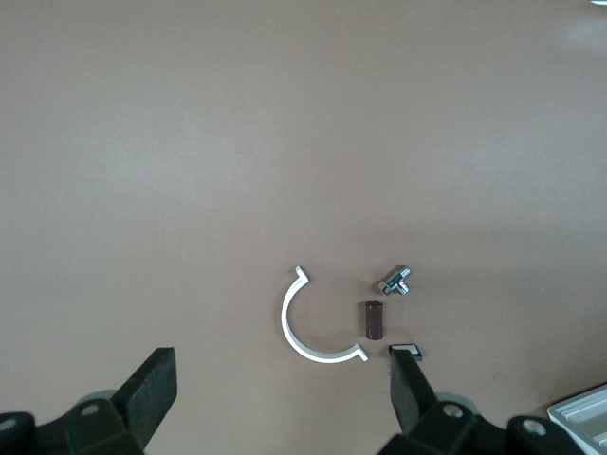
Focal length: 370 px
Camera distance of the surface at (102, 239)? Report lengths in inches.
24.5 inches

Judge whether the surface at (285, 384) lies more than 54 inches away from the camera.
no

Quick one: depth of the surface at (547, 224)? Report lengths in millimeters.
634 millimeters

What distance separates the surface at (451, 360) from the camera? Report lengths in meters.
0.658 meters

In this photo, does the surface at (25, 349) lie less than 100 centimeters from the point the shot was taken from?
yes

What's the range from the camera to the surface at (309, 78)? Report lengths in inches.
23.6 inches

